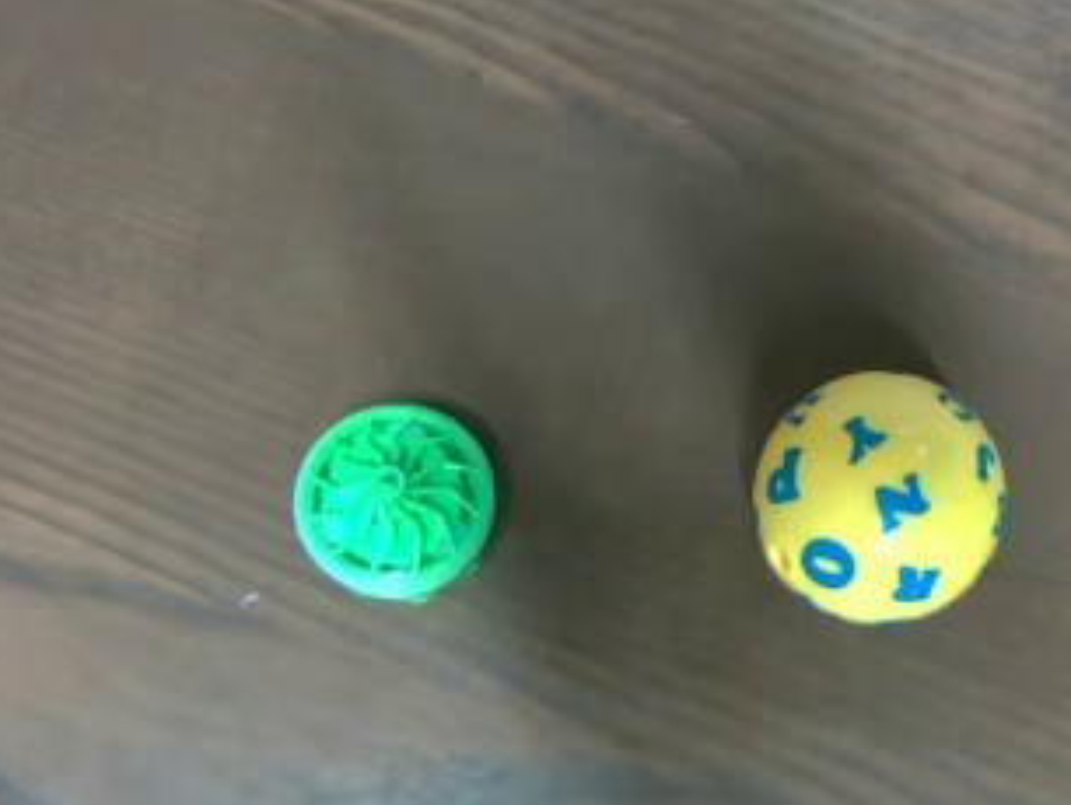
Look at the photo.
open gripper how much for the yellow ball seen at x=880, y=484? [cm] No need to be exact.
6 centimeters

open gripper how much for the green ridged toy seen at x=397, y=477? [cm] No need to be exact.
5 centimeters

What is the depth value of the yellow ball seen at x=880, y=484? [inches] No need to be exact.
11 inches, roughly.

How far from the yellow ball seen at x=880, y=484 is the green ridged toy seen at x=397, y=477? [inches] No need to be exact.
roughly 5 inches

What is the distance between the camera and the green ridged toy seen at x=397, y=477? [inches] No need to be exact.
It's about 12 inches away.

